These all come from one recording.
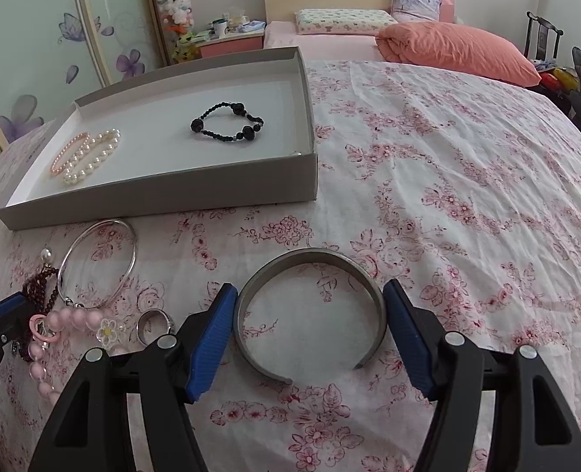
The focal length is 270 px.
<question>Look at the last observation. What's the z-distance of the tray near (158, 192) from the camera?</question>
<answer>14.4 cm</answer>
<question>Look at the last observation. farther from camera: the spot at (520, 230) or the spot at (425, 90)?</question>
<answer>The spot at (425, 90)</answer>
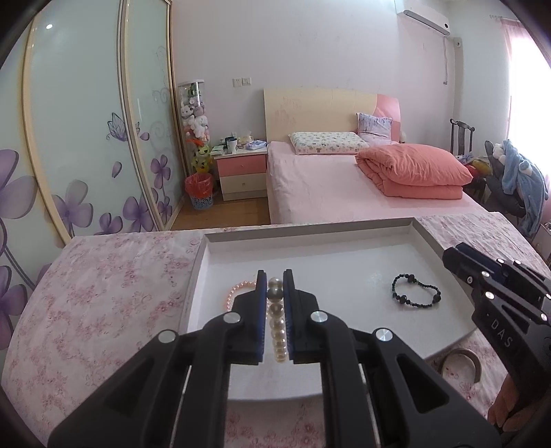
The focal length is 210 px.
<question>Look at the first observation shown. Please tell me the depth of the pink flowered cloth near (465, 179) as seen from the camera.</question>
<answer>16.2 cm</answer>
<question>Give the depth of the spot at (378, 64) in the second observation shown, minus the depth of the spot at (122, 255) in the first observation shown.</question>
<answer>144.1 cm</answer>
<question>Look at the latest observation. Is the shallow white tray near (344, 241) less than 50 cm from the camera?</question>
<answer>Yes</answer>
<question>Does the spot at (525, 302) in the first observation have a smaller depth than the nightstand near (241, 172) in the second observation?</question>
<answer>Yes</answer>
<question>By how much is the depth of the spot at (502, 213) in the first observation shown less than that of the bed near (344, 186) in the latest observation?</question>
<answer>102.7 cm</answer>
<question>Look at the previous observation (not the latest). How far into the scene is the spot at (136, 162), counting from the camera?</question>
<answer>20.0 cm</answer>
